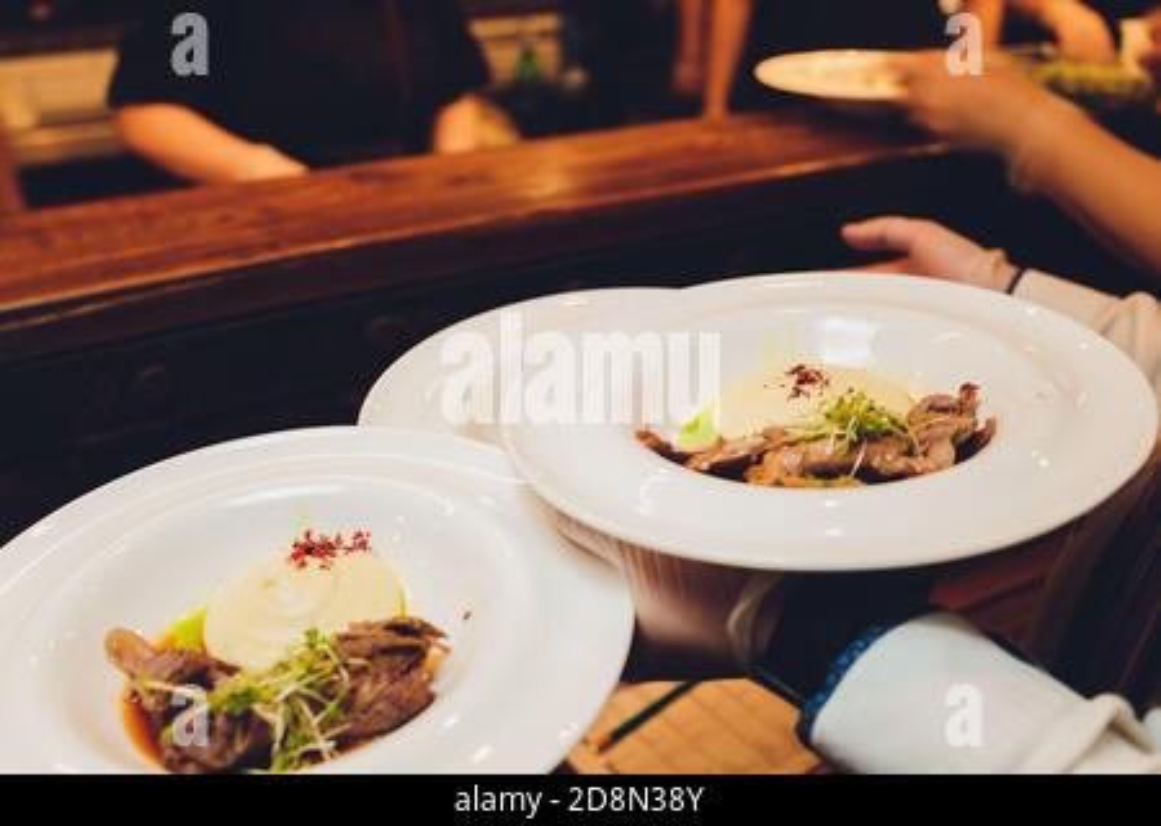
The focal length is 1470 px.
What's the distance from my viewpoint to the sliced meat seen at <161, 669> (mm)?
Depth: 576 millimetres.
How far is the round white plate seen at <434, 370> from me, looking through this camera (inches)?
The round white plate seen at <434, 370> sits about 29.6 inches away.
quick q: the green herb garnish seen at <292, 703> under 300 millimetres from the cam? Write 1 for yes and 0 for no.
0
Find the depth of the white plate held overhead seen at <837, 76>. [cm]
Roughly 115.0 centimetres.
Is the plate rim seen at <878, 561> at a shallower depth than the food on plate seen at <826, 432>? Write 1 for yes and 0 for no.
1
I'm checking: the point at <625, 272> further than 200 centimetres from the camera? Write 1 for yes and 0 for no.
0
